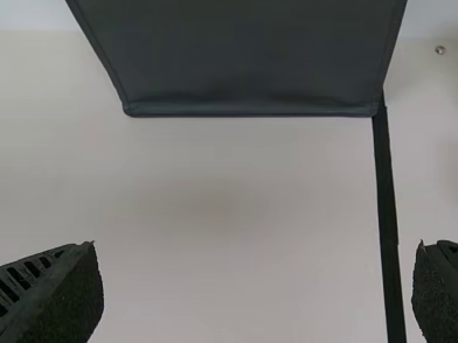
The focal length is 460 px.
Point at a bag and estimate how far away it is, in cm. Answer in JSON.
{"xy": [200, 30], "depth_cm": 42.0}
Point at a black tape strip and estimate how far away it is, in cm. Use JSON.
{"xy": [381, 144], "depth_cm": 52.3}
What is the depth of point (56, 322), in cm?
9.1
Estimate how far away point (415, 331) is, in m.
0.432
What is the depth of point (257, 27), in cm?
41.6
